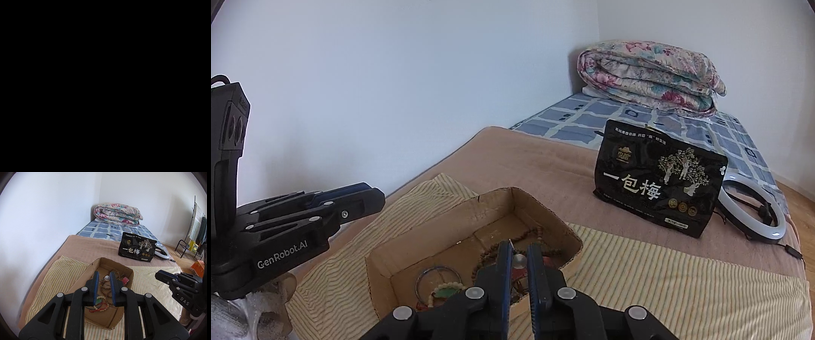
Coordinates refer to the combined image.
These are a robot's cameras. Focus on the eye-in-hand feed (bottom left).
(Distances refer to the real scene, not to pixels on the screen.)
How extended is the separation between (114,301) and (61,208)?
0.54 m

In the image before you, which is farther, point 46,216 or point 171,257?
point 171,257

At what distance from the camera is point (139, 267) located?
1.381ft

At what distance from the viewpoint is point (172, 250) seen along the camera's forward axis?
57.53 inches

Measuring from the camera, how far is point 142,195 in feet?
3.74

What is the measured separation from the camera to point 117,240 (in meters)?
0.68

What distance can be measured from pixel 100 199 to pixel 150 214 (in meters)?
1.07

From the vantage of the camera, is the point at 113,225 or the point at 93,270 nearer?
the point at 93,270

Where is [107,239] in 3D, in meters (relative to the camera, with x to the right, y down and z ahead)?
(0.029, -0.115, 0.666)

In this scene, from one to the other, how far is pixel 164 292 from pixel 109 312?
302 mm

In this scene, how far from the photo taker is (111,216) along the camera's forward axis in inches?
42.30

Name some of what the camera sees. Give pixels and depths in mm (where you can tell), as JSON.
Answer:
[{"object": "brown blanket", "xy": [90, 247], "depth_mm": 535}, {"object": "cream-and-green bracelet", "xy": [99, 299]}, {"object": "striped cloth", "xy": [62, 275], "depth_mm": 314}, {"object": "open box", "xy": [111, 263], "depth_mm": 356}, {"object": "folded floral quilt", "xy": [116, 214], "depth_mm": 1059}, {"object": "pearl stud", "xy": [107, 278]}]

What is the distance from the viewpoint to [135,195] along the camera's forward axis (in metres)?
1.17

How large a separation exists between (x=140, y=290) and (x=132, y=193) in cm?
164.0

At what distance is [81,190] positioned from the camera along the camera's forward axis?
1.833 ft

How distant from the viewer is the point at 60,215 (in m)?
0.41

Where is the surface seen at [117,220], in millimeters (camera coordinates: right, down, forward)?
(198, -494, 1092)

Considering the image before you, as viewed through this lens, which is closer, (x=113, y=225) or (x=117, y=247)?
(x=117, y=247)
